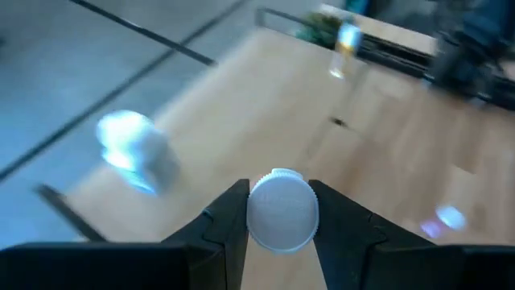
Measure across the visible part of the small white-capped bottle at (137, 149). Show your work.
Physical span: about 5.3 cm
Endpoints: (116, 170), (157, 130)
Apparent span = sqrt((157 - 116)^2 + (170 - 130)^2) = 57 px
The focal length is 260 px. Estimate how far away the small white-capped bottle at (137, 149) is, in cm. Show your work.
Distance from the camera = focal length * physical span / apparent span = 260 * 5.3 / 57 = 24.2 cm
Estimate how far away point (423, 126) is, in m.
0.51
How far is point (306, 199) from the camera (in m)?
0.10
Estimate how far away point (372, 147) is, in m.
0.49
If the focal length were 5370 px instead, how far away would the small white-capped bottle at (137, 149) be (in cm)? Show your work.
Distance from the camera = focal length * physical span / apparent span = 5370 * 5.3 / 57 = 499.3 cm
